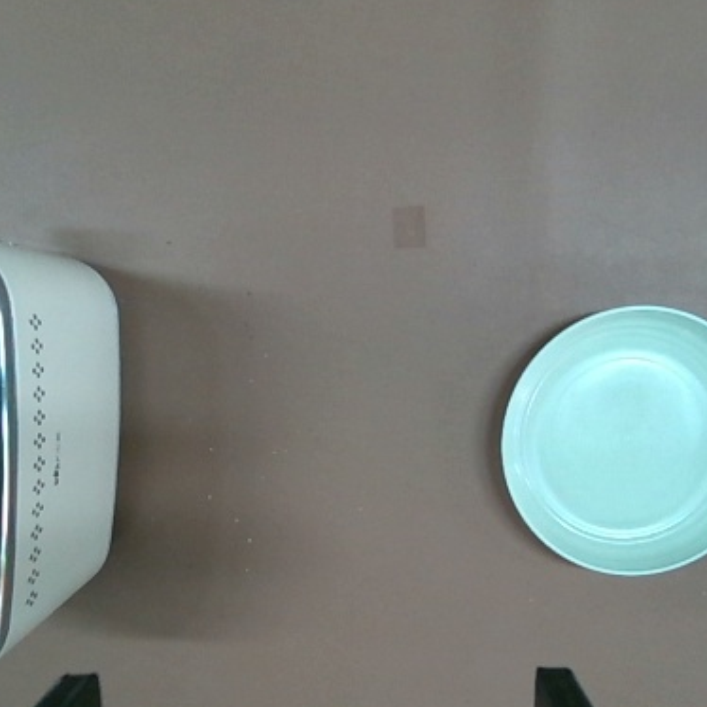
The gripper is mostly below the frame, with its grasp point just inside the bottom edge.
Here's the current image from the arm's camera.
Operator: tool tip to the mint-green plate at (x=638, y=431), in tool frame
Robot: 21.1 cm right; 1.3 cm up; 38.6 cm forward
